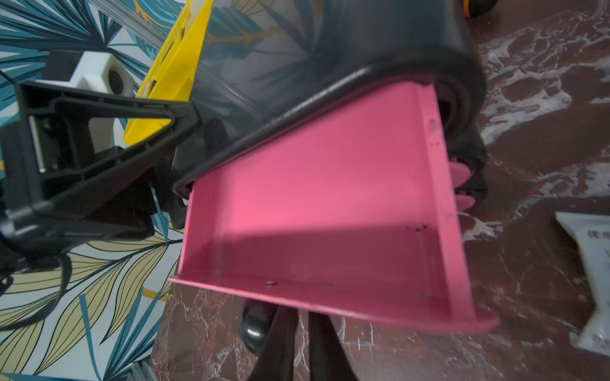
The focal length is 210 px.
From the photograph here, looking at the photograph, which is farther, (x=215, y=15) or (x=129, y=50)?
(x=129, y=50)

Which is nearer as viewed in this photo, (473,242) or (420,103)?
(420,103)

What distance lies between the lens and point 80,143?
0.115m

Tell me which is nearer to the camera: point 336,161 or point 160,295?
point 336,161

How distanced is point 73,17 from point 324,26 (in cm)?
66.6

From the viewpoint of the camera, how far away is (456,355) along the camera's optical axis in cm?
16.8

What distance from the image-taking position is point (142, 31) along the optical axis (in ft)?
1.733

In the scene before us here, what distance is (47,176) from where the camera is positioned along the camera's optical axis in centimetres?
9.8

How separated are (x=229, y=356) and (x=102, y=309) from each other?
0.368m

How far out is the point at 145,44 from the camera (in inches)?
21.55

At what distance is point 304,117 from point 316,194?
0.040 m

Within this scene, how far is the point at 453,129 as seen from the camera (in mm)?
86

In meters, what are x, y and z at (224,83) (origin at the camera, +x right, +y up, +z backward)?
(-0.050, 0.065, -0.143)

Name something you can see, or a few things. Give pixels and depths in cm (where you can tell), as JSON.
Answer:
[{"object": "drawer", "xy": [329, 214], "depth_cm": 10.9}, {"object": "black knob", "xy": [253, 324]}]

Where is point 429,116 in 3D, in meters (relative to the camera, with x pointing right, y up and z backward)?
(0.043, 0.022, -0.071)

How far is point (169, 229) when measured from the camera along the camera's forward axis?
1.901 feet

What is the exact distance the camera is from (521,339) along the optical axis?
15.0 cm

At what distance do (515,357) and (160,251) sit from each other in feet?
2.177
